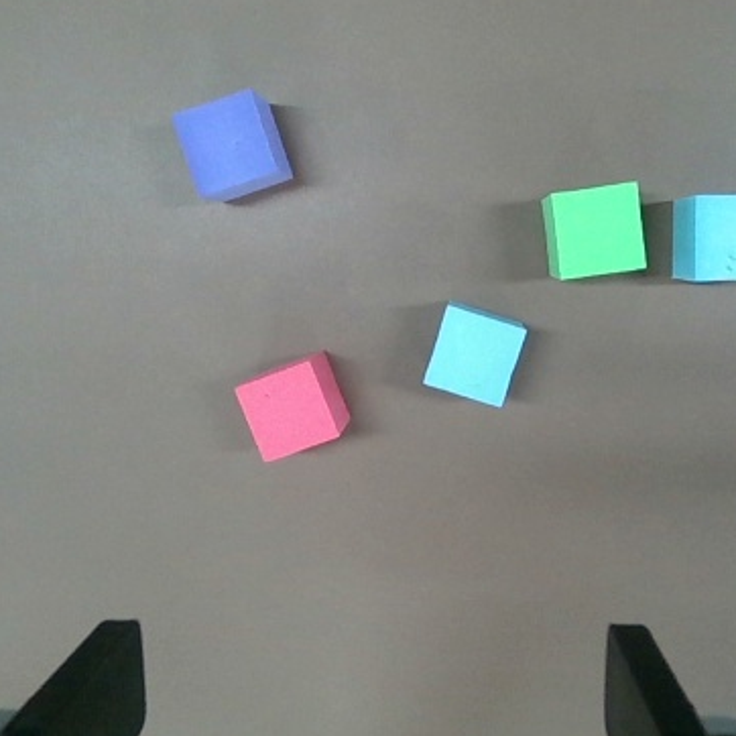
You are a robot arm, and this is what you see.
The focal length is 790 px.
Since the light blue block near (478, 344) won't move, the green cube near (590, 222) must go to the left in the image to meet it.
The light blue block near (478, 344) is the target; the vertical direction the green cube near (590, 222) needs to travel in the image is down.
